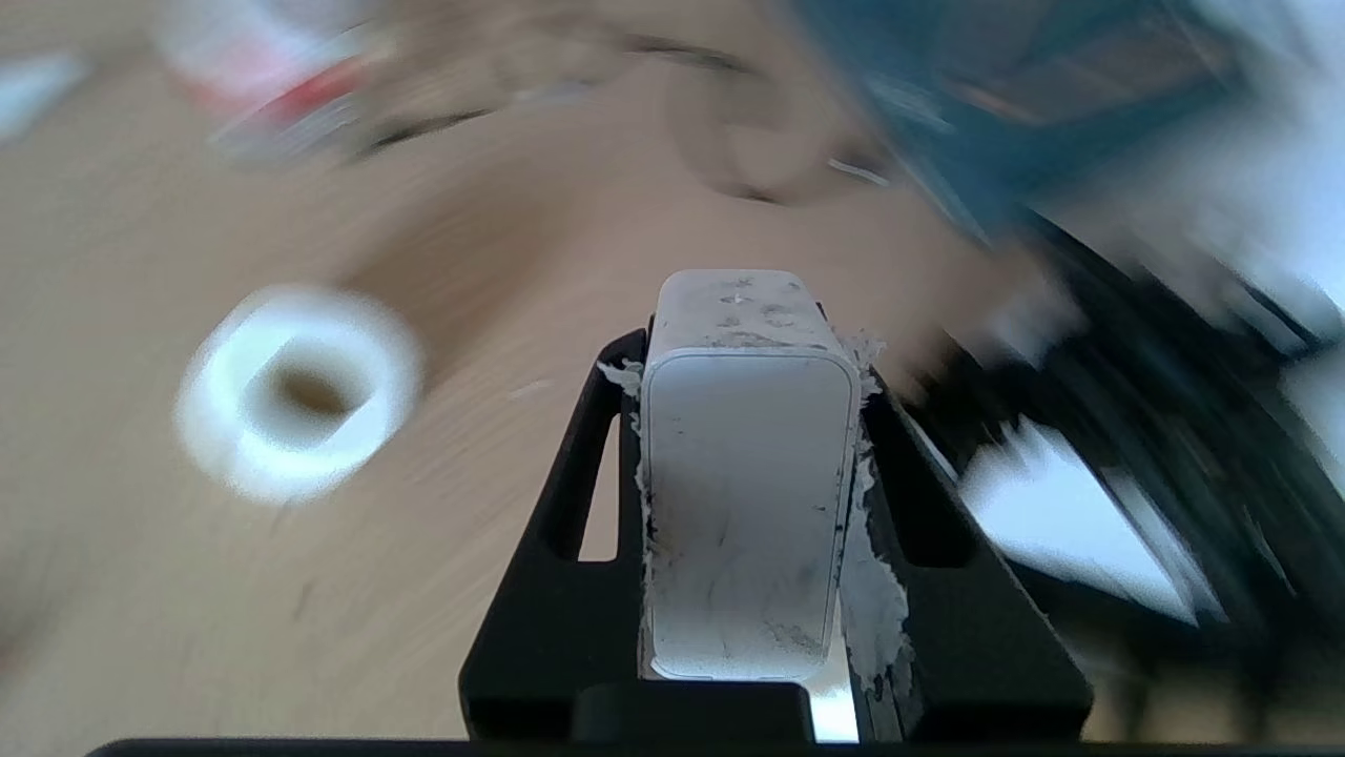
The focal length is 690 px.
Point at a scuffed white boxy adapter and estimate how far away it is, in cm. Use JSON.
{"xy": [746, 506], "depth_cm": 10.8}
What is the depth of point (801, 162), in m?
0.61
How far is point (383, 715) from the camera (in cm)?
37.4
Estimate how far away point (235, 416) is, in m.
0.31
